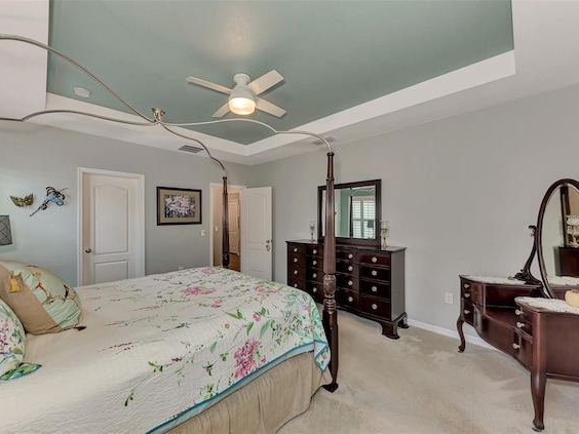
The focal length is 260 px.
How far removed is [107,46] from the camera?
1.99m

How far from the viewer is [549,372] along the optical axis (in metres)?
1.83

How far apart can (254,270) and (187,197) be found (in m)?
1.91

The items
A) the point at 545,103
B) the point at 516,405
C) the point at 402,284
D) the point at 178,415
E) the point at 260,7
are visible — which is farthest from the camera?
the point at 402,284

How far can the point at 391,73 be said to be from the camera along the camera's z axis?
8.14 ft

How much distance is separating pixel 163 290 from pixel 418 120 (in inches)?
132

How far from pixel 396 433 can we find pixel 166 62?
3331mm

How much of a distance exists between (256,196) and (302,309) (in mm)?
3386

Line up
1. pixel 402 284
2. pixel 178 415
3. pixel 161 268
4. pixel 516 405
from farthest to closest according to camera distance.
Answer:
pixel 161 268
pixel 402 284
pixel 516 405
pixel 178 415

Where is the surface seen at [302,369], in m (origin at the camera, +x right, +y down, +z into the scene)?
(0.08, 1.10, 1.85)

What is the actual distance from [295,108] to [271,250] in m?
2.65

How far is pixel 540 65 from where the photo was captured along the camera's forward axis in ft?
6.88

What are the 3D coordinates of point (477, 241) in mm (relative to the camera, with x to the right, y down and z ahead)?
(2063, 271, 2946)

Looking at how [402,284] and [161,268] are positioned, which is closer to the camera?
[402,284]

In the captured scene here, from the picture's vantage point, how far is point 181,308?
5.59ft

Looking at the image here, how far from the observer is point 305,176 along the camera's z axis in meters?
4.54

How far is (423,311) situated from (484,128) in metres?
2.22

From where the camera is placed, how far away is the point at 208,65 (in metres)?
2.24

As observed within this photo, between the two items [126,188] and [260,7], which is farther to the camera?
[126,188]

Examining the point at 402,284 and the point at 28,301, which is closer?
the point at 28,301

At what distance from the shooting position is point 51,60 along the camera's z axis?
6.85 feet

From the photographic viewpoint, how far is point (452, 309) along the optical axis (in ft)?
10.2

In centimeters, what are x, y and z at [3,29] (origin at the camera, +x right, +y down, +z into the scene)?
(-179, -118, 151)
